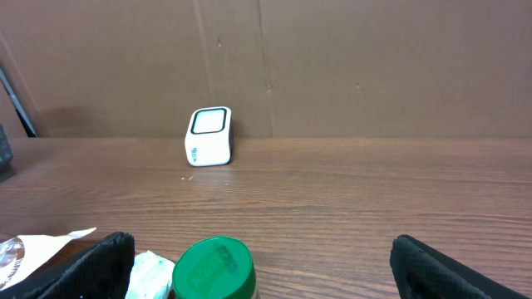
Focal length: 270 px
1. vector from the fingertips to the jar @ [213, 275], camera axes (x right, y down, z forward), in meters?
(-0.039, 0.065, 0.116)
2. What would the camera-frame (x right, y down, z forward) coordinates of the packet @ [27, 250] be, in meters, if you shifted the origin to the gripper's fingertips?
(-0.292, 0.091, 0.236)
